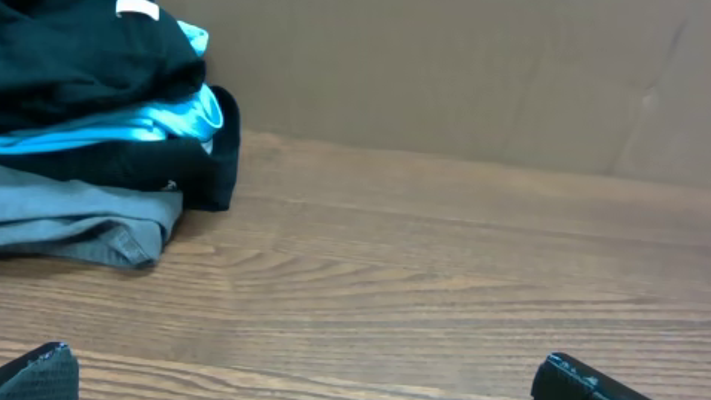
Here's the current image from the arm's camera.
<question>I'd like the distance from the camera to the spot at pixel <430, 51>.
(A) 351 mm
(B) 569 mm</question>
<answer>(B)</answer>
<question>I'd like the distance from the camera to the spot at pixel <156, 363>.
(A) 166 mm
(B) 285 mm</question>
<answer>(B)</answer>
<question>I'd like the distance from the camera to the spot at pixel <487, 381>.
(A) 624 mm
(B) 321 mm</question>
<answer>(B)</answer>
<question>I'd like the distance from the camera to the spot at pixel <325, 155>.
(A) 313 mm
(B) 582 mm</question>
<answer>(B)</answer>
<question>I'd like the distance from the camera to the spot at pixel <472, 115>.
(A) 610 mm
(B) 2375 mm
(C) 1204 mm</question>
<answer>(A)</answer>
